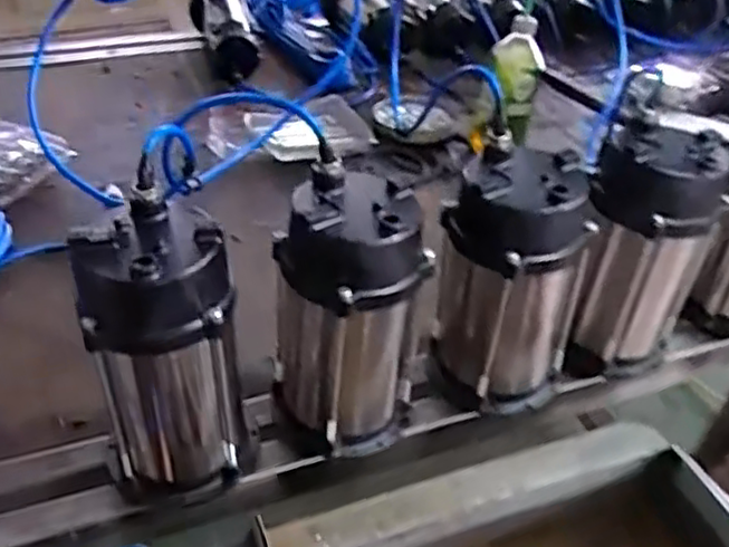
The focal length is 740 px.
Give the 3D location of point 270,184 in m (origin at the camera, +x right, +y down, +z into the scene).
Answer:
(-0.138, -0.130, 1.075)

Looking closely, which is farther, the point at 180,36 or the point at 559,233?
the point at 180,36

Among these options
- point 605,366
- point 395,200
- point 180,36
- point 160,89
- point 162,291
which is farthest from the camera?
point 180,36

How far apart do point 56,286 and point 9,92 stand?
0.63 m

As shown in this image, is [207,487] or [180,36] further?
[180,36]

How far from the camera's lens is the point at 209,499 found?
2.179ft

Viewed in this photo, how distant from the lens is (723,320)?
2.874 ft

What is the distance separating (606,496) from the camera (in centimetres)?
76.8

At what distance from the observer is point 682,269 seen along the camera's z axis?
0.77m

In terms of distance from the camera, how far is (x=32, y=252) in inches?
36.46

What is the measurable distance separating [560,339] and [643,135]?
0.22 m

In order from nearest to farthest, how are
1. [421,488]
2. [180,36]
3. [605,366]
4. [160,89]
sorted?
[421,488]
[605,366]
[160,89]
[180,36]

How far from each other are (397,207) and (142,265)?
21.3cm

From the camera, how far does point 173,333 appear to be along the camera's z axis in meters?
0.55

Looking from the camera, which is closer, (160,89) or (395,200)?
(395,200)

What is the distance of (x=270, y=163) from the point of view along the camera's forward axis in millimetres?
1119

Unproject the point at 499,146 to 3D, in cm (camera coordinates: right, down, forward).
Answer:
(12.2, -11.4, 67.2)

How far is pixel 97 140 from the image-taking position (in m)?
1.17

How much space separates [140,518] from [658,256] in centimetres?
55.7

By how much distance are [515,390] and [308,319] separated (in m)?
0.25

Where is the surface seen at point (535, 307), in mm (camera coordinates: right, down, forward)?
(160, 32, 700)

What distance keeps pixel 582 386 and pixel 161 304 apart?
493mm

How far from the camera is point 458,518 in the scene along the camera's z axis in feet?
2.27
